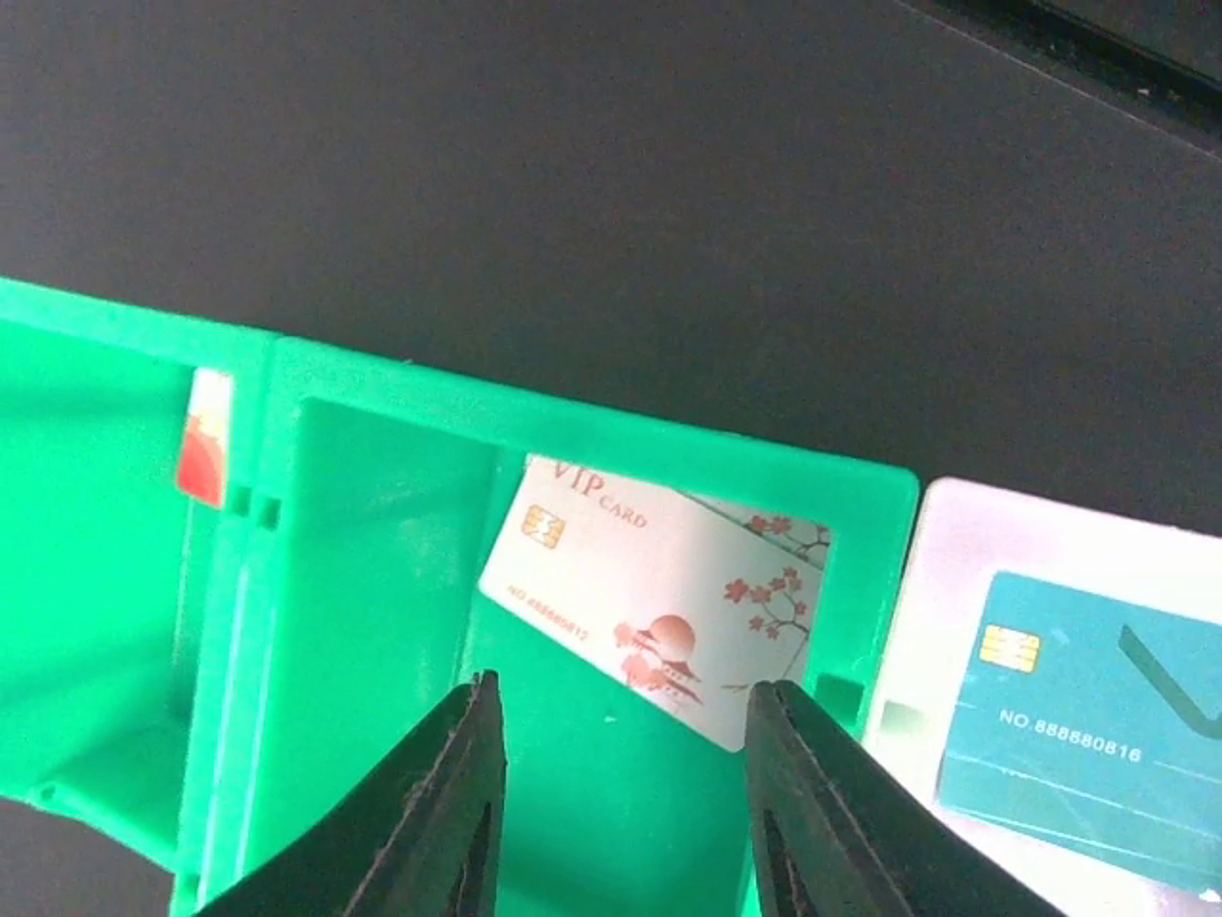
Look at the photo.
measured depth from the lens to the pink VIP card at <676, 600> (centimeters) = 19.8
